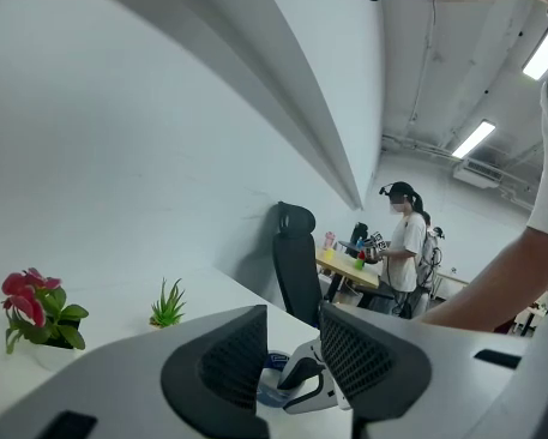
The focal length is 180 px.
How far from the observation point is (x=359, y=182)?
178.5cm

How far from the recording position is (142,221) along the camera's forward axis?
1.266 ft

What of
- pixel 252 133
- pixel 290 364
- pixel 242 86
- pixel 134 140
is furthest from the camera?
pixel 252 133

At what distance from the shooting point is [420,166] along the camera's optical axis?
2.974m

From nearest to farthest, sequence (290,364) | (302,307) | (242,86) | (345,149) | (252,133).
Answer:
(290,364), (242,86), (252,133), (302,307), (345,149)

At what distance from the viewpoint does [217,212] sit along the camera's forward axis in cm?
58.0

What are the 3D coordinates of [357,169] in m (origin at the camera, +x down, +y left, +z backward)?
(-0.456, -0.751, -1.494)

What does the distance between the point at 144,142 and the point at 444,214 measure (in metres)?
4.384

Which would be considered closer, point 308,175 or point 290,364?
point 290,364

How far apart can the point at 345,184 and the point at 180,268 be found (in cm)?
169.0

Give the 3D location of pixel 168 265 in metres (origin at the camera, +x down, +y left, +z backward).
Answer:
(0.131, 0.304, -0.484)

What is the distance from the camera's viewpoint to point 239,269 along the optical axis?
777 millimetres

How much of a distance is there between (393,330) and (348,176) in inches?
62.29

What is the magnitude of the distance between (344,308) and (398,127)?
3511mm

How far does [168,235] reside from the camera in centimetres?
45.9

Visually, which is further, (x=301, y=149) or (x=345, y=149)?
(x=345, y=149)

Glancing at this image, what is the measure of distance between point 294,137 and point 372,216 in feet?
10.983

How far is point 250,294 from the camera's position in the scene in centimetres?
54.9

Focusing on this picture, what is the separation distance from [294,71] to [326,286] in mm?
1674

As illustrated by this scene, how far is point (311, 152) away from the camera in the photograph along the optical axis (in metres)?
0.959

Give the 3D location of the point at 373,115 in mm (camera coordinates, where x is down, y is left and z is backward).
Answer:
(-1041, -959, -1482)

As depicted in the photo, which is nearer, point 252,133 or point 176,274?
point 176,274

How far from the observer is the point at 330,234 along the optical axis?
1587 mm
